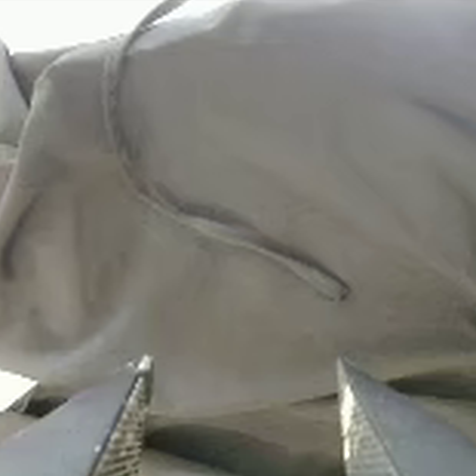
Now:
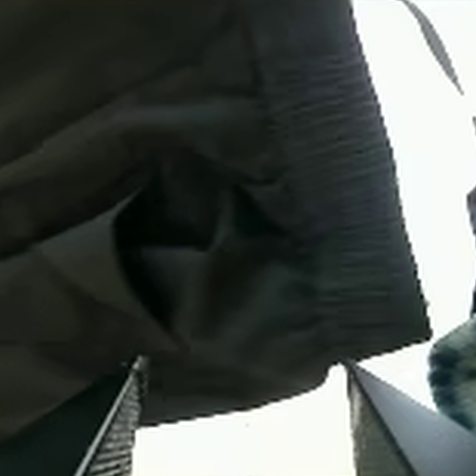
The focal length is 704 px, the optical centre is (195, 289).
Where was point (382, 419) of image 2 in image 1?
on the gripper
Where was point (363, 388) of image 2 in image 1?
on the gripper
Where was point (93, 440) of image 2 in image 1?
on the gripper
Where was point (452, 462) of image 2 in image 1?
on the gripper
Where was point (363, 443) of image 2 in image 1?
on the gripper
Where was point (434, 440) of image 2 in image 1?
on the gripper
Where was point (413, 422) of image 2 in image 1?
on the gripper
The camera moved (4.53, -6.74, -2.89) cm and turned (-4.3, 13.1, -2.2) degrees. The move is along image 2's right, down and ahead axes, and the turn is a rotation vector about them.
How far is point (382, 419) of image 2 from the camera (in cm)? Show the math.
Match in image 1: it moves with the camera, so can't triangulate
Depth ~ 13.4 cm
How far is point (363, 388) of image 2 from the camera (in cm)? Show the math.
Match in image 1: it moves with the camera, so can't triangulate
Depth ~ 14.9 cm
